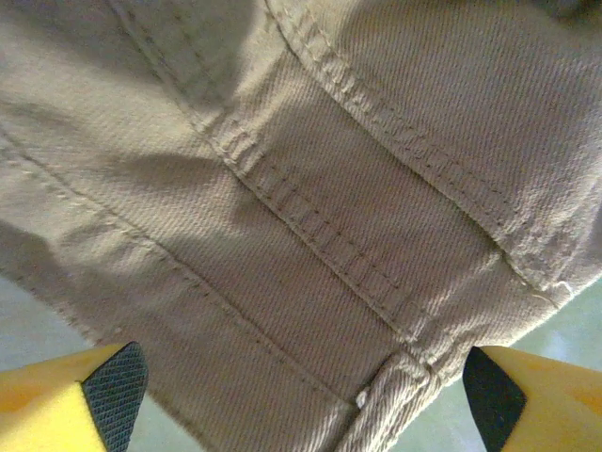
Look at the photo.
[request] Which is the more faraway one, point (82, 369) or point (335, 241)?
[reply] Point (335, 241).
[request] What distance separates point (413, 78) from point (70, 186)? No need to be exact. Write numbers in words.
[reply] Eleven centimetres.
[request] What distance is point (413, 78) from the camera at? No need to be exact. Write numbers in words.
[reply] Twelve centimetres.
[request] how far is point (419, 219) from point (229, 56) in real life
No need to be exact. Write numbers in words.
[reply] Eight centimetres.
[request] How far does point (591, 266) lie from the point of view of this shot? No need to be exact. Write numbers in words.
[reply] Twelve centimetres.
